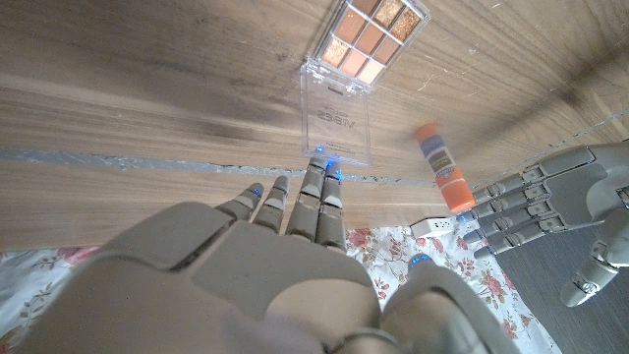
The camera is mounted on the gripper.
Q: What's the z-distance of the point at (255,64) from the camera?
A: About 168 mm.
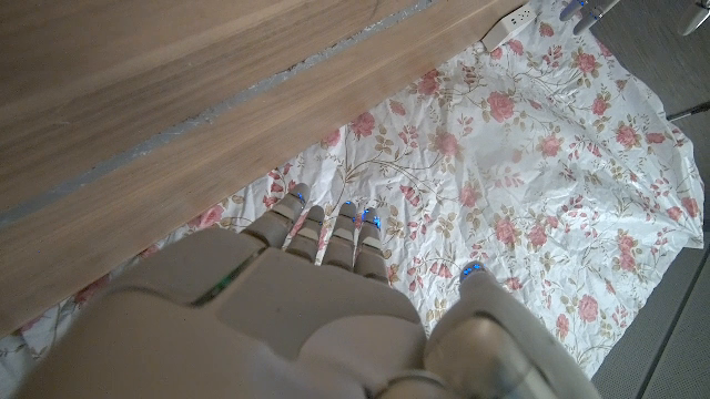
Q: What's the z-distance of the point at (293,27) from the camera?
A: About 221 mm.
